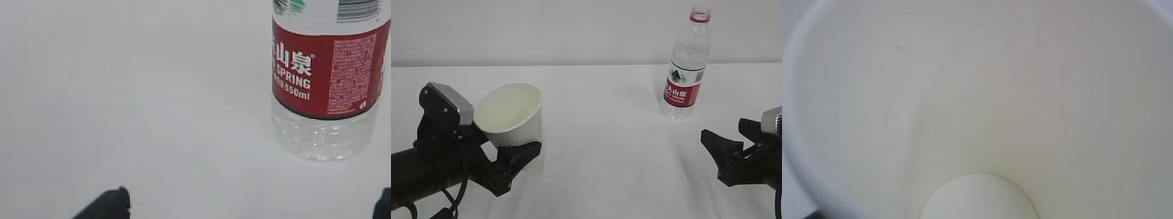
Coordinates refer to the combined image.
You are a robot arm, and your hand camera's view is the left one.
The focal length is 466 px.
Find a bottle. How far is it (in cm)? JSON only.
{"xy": [333, 30], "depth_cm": 22.1}
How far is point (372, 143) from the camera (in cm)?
29.0
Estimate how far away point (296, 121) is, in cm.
26.5
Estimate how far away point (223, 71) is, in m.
0.36
